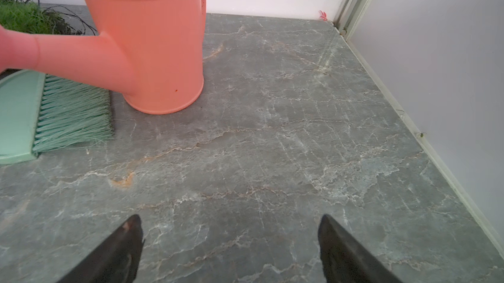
From the current fingertip position, the pink watering can at (151, 32) is reached by moving 0.059 m to the left, 0.071 m up and 0.095 m forward.
In the gripper's forward direction, the gap from the tips to the mint brush at (33, 116) measures 0.109 m.
With respect to the fingers, the mint brush at (33, 116) is located on the left.
